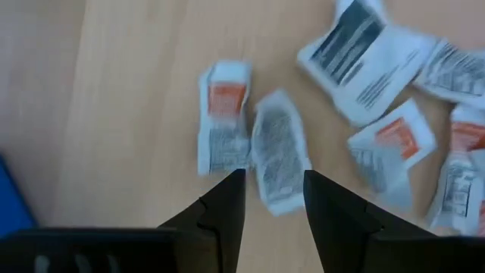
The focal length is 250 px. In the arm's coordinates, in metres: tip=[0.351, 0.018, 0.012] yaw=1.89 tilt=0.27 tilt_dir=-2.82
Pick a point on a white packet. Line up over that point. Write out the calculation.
White packet: at (278, 142)
Where the gripper would land: (265, 176)
Gap right in the image: about 0.007 m
Gap up in the image: about 0.017 m
Image right, in the arm's axes = (cos(yaw), sin(yaw)) = (cos(1.89), sin(1.89)) = (-0.314, 0.949)
Image up, in the arm's axes = (-sin(yaw), cos(yaw)) = (-0.949, -0.314)
Move = gap right * image right + gap up * image up = 0.007 * (-0.314, 0.949) + 0.017 * (-0.949, -0.314) = (-0.018, 0.001) m
New position = tip + move = (0.351, 0.018) + (-0.018, 0.001) = (0.333, 0.019) m
Distance to move = sqrt((-0.018)^2 + 0.001^2) = 0.018 m
Lined up already (within 0.02 m)? 0.018 < 0.02, so yes
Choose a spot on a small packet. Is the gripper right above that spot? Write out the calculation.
Small packet: at (362, 61)
Where the gripper would land: (265, 176)
Gap right in the image: about 0.047 m
Gap up in the image: about 0.056 m
Image right, in the arm's axes = (cos(yaw), sin(yaw)) = (cos(1.89), sin(1.89)) = (-0.314, 0.949)
Image up, in the arm's axes = (-sin(yaw), cos(yaw)) = (-0.949, -0.314)
Move = gap right * image right + gap up * image up = 0.047 * (-0.314, 0.949) + 0.056 * (-0.949, -0.314) = (-0.068, 0.027) m
New position = tip + move = (0.351, 0.018) + (-0.068, 0.027) = (0.283, 0.045) m
Distance to move = sqrt((-0.068)^2 + 0.027^2) = 0.073 m
Lined up (within 0.02 m)? 0.073 >= 0.02, so no
